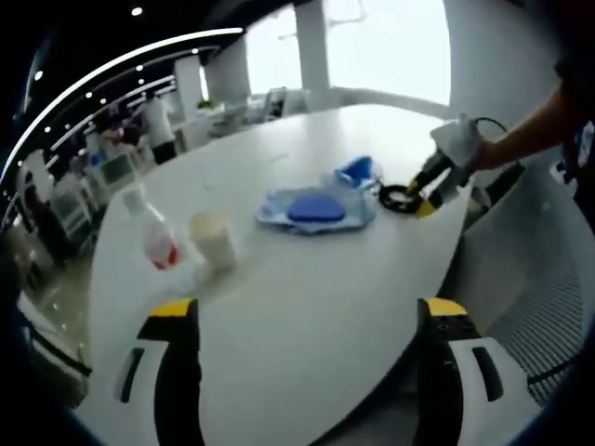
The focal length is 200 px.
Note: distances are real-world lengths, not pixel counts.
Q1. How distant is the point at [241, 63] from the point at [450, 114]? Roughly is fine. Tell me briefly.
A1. Close to 4.4 meters.

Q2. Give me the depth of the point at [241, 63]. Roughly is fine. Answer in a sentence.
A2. I'd say 3.4 meters.

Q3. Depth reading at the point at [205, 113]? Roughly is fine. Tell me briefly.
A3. Looks like 2.7 meters.

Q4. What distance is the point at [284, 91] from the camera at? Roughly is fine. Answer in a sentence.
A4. The camera is 2.4 meters from the point at [284, 91].

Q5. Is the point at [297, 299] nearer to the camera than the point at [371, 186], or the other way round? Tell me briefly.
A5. Going with the point at [297, 299].

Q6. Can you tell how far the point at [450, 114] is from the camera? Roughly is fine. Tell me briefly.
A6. Somewhere near 1.5 meters.

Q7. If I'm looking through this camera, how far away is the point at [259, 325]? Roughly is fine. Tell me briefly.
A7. Depth: 0.2 meters.

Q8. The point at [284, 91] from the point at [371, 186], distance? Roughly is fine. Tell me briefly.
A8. Roughly 2.6 meters in a straight line.

